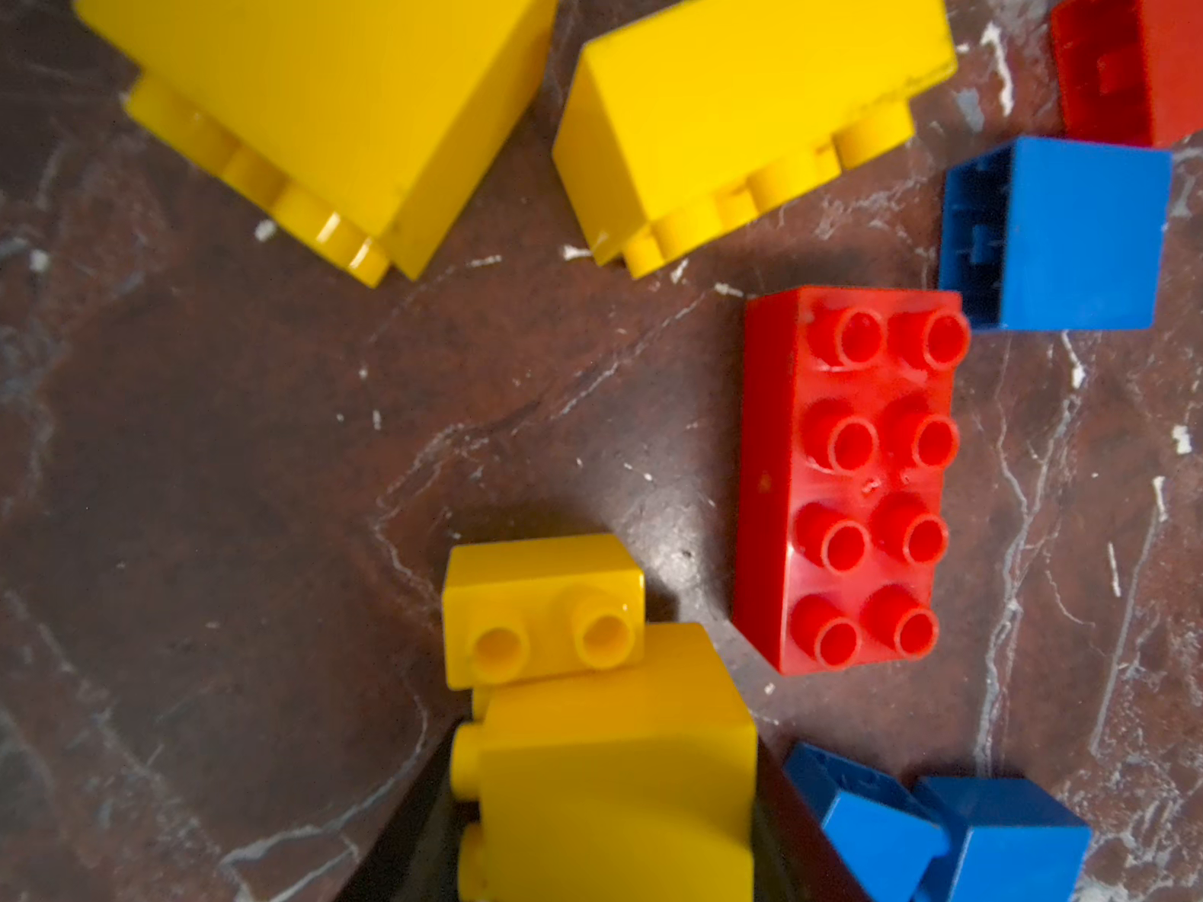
<question>Would a person facing the camera need to reach to their left to get the long red lego @ (x=844, y=474)?</question>
<answer>yes</answer>
<question>A curtain is lowered over the photo from its top edge. Which of the long red lego @ (x=844, y=474) or the small yellow lego @ (x=543, y=610) gets covered first?</question>
<answer>the long red lego</answer>
<question>Would 'it's to the right of the long red lego @ (x=844, y=474)' be a correct hint for locating the small yellow lego @ (x=543, y=610) in this photo?</question>
<answer>no</answer>
